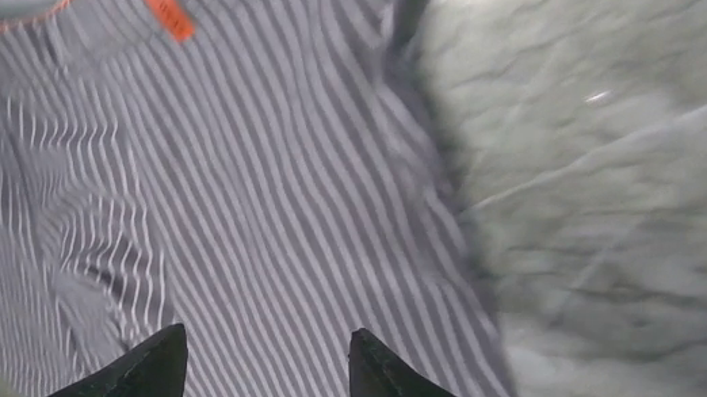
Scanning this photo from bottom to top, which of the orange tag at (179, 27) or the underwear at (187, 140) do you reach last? the orange tag
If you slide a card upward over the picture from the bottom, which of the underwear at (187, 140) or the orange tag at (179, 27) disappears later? the orange tag
